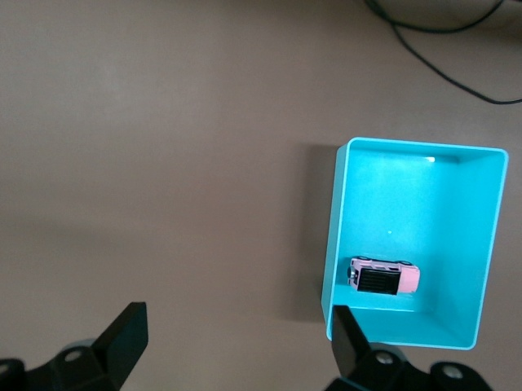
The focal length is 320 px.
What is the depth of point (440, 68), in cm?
53.6
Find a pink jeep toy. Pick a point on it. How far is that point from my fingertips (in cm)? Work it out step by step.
Where the fingertips would meet: at (242, 311), depth ≈ 16.4 cm
Pink jeep toy: at (390, 277), depth ≈ 52.6 cm
Forward = object depth − fingertip depth = 52.6 − 16.4 = 36.2 cm
Right of the fingertips ≈ 22.4 cm
Down from the fingertips ≈ 7.5 cm
Straight-line distance = √(forward² + right² + down²) = √(36.2² + 22.4² + 7.5²) = 43.2 cm
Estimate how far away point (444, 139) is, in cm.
55.2
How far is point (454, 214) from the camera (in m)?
0.55
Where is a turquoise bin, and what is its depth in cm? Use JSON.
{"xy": [418, 203], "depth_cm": 56.5}
